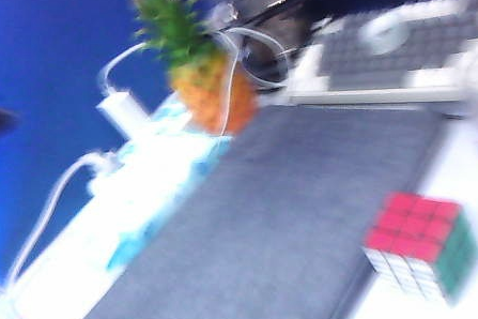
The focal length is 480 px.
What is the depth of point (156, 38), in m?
0.621
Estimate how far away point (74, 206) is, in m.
0.746
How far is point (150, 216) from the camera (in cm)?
58.0
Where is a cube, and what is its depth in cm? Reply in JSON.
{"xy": [419, 246], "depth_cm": 34.5}
